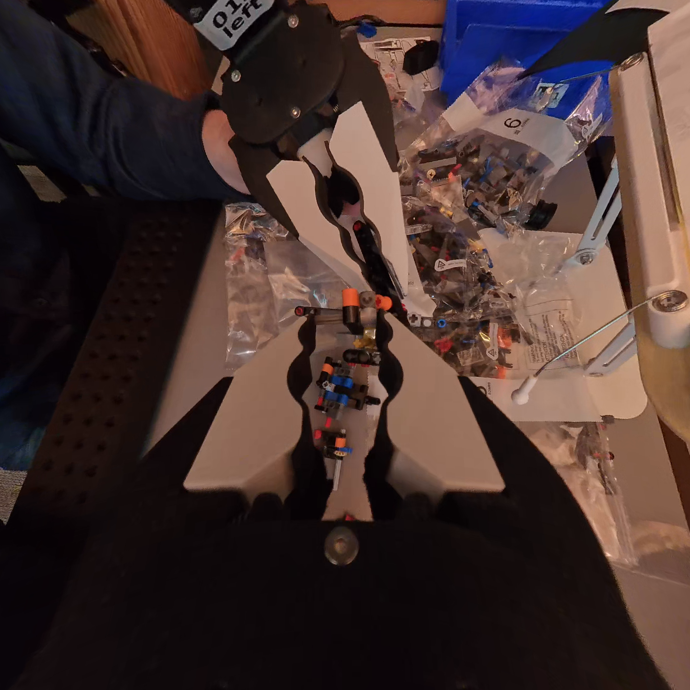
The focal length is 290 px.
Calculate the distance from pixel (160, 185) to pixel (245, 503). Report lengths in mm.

414

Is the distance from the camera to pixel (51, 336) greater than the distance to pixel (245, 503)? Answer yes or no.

Yes.

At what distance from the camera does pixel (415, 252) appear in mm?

333

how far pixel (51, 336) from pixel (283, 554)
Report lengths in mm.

465

